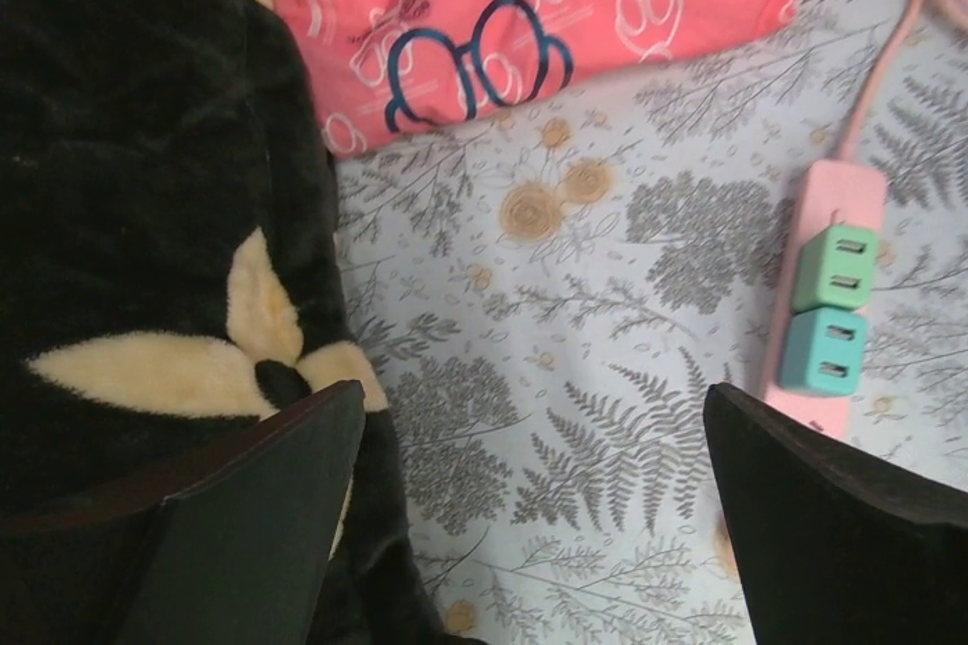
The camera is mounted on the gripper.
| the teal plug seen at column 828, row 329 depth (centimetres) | 28.4 |
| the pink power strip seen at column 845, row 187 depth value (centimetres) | 33.7 |
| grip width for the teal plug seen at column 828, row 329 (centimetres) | 3.6 |
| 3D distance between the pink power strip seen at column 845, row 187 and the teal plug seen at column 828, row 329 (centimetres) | 10.2 |
